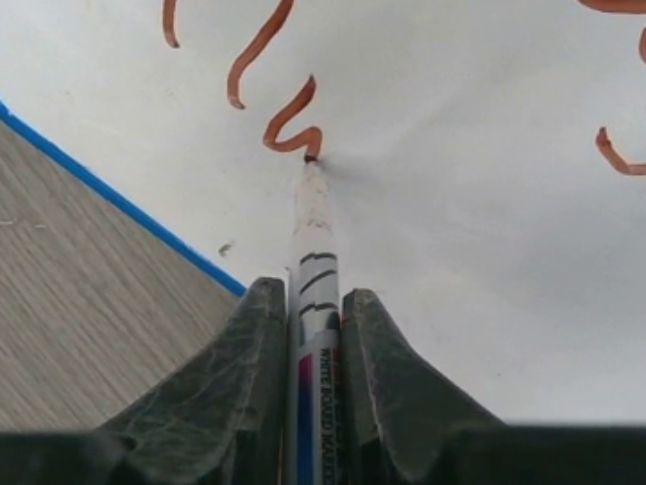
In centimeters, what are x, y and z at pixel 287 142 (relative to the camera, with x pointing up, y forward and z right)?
(2.5, 18.8, -0.9)

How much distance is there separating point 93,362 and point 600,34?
202 millimetres

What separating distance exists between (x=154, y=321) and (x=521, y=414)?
0.126m

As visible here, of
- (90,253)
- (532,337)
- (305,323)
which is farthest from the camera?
(90,253)

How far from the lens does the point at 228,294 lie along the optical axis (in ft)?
0.888

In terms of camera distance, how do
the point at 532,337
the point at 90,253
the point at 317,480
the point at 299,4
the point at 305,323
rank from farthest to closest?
the point at 90,253 > the point at 532,337 > the point at 299,4 > the point at 305,323 > the point at 317,480

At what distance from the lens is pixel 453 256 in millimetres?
192

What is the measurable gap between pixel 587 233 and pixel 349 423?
8.9 centimetres

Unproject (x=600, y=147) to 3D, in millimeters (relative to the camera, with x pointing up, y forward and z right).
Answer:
(19, 152, 55)

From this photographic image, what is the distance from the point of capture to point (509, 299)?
19.5 cm

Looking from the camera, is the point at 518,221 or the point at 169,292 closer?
the point at 518,221

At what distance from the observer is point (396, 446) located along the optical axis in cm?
7.3

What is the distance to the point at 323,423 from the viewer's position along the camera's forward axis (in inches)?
4.54

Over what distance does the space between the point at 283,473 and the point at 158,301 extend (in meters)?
0.166

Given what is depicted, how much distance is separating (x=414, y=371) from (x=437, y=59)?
76 mm

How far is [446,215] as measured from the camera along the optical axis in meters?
0.184

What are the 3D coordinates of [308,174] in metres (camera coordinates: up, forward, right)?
(0.016, 0.182, -0.003)

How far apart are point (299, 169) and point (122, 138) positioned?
2.16 inches

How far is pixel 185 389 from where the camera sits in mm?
94

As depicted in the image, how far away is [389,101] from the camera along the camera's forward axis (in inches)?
6.54

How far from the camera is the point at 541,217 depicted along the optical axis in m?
0.171

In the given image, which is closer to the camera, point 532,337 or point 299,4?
point 299,4
